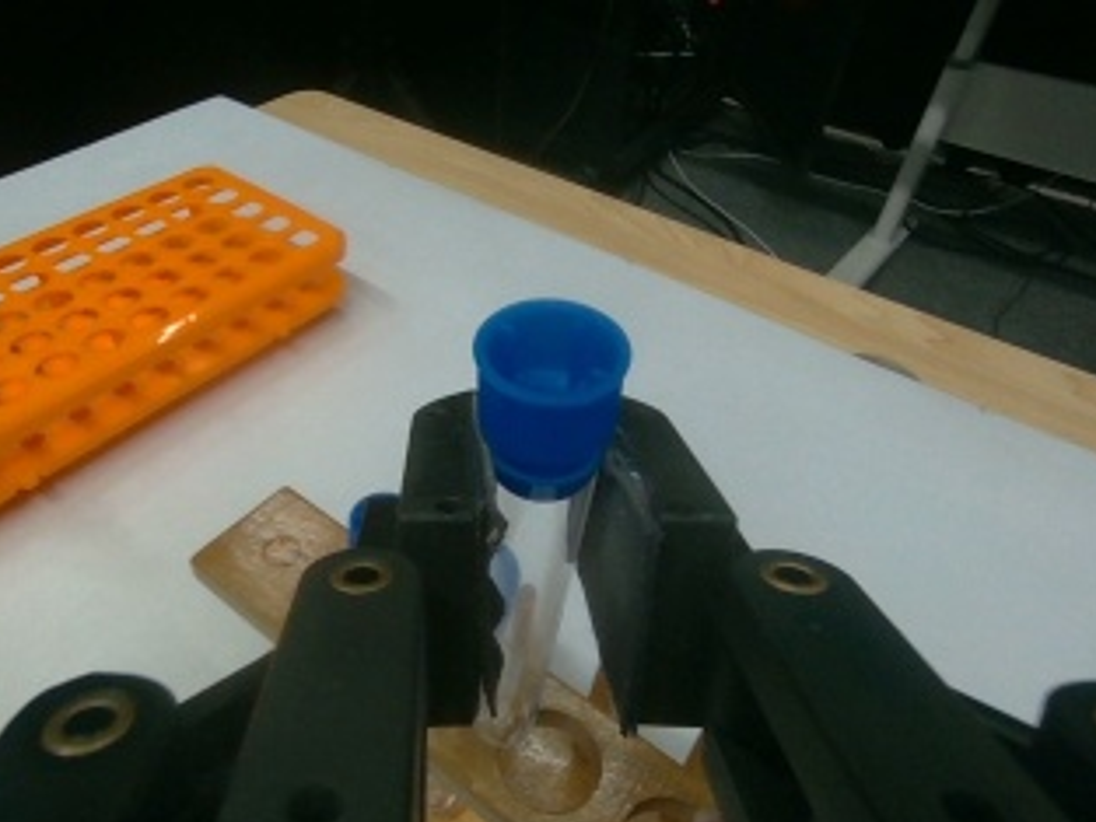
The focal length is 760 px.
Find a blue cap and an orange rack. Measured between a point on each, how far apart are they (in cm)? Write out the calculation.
Blue cap: at (548, 341), depth ≈ 7.9 cm
Orange rack: at (29, 351), depth ≈ 33.4 cm
Difference across the image ≈ 19.9 cm
Depth difference = 33.4 - 7.9 = 25.5 cm
Distance = sqrt(difference across the image^2 + depth difference^2) = sqrt(19.9^2 + 25.5^2) = 32.3 cm
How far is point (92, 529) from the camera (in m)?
0.316
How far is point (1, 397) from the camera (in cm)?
31.4
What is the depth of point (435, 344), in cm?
40.6
